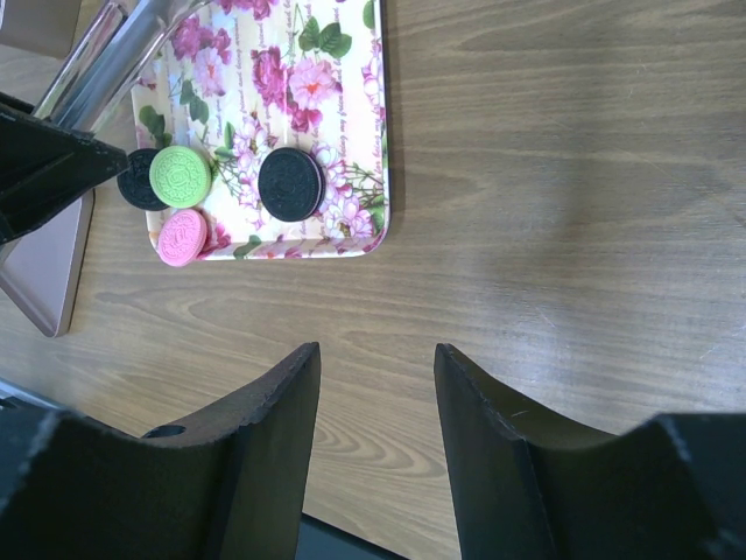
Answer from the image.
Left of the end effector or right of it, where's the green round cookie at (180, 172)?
Left.

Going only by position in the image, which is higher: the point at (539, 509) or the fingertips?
The fingertips.

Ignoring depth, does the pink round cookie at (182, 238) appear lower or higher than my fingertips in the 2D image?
Higher.

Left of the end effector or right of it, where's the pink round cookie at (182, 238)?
Left.

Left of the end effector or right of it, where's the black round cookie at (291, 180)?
Left.

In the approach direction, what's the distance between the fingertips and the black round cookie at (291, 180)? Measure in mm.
~146 mm.

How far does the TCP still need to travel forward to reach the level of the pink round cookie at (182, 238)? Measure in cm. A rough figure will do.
~16 cm.

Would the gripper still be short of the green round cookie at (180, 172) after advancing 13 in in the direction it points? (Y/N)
N.

